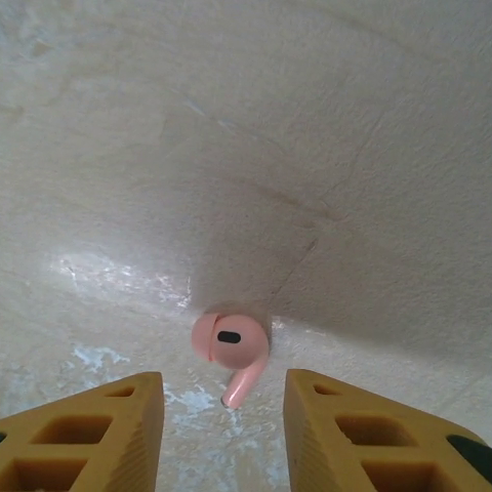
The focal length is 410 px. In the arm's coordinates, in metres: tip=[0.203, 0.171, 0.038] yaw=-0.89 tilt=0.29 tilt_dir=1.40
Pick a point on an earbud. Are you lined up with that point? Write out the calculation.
Earbud: at (232, 340)
Where the gripper would land: (236, 354)
Offset right in the picture ≈ -0.002 m
Offset up in the picture ≈ 0.003 m
Picture right, in the arm's axes = (cos(yaw), sin(yaw)) = (cos(-0.89), sin(-0.89)) = (0.629, -0.777)
Picture up, in the arm's axes = (-sin(yaw), cos(yaw)) = (0.777, 0.629)
Move = offset right × picture right + offset up × picture up = -0.002 × (0.629, -0.777) + 0.003 × (0.777, 0.629) = (0.001, 0.003) m
Goal = tip + move = (0.203, 0.171) + (0.001, 0.003) = (0.204, 0.174) m
Distance to move = √(0.001² + 0.003²) = 0.003 m
Lined up (within 0.02 m)? 0.003 < 0.02, so yes
